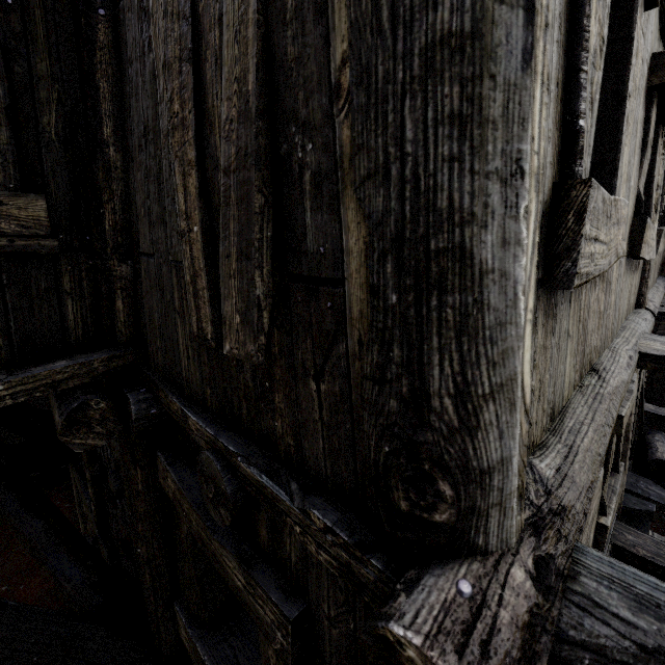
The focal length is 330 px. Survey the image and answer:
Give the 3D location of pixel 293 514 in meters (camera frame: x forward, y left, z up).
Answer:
(1.05, 0.12, -0.58)

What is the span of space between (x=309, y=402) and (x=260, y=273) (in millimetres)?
431

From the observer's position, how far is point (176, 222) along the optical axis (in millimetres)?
1534

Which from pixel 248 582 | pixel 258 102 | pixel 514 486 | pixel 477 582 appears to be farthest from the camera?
pixel 248 582

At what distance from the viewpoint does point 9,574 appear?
8820 millimetres

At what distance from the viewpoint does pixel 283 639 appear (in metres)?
1.27

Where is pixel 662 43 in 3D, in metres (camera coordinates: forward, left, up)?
(2.94, -2.91, 2.56)

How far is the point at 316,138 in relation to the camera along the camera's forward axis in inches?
33.7

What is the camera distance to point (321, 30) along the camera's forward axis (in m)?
0.79

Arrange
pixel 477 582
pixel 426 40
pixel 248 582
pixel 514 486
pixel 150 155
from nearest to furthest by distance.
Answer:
pixel 426 40 < pixel 477 582 < pixel 514 486 < pixel 248 582 < pixel 150 155

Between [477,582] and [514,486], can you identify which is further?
[514,486]

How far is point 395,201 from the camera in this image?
2.31 ft

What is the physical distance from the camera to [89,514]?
4770 millimetres

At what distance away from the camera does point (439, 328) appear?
27.5 inches

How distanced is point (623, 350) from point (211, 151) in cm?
278

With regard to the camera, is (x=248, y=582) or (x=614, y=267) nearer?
(x=248, y=582)

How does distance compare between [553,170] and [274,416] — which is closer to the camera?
[553,170]

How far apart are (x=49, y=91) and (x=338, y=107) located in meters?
2.11

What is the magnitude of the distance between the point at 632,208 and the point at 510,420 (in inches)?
111

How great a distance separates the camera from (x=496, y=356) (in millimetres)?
700

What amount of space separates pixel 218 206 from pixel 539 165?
3.43 ft

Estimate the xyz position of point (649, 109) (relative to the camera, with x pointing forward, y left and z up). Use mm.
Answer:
(2486, -2374, 1667)

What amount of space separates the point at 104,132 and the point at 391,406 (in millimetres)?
2372
